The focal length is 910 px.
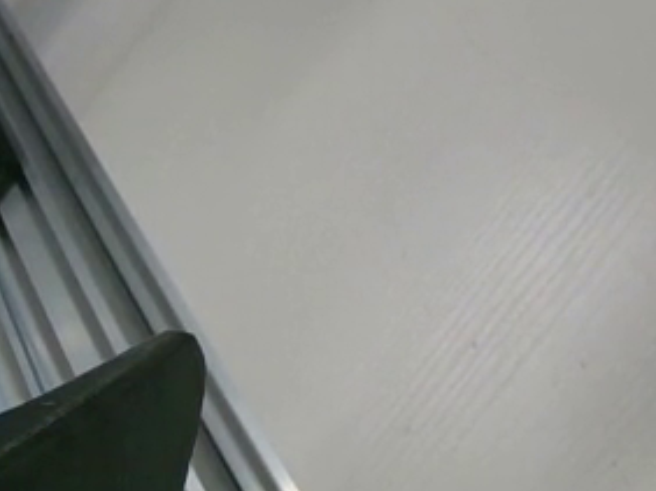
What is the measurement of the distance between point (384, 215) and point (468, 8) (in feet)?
0.34

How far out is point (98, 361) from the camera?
1.705 feet

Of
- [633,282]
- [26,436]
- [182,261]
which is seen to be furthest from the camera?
[182,261]

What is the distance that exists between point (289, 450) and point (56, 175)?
278mm

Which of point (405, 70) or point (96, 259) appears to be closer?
point (405, 70)

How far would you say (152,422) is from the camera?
0.439 feet

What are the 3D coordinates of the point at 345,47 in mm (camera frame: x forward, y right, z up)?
(462, 10, 99)

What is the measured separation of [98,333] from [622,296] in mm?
309

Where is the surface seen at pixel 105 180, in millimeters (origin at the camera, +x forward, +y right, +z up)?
(571, -128, 39)

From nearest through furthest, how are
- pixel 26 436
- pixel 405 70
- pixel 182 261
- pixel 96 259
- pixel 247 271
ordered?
pixel 26 436 → pixel 405 70 → pixel 247 271 → pixel 182 261 → pixel 96 259

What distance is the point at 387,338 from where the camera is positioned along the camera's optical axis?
39.4 cm

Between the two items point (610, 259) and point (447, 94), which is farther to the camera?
point (447, 94)

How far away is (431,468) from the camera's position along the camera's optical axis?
1.182ft

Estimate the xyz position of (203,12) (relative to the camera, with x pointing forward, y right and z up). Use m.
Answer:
(0.550, -0.070, 0.136)

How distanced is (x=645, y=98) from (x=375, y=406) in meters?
0.17

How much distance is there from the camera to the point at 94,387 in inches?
4.84

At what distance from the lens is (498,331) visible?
1.171ft

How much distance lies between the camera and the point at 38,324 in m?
0.57

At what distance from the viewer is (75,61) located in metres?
0.63

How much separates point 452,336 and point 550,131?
9.3 cm

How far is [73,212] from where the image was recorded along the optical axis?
0.58m

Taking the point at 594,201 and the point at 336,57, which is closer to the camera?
the point at 594,201

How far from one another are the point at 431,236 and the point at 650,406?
0.12 m
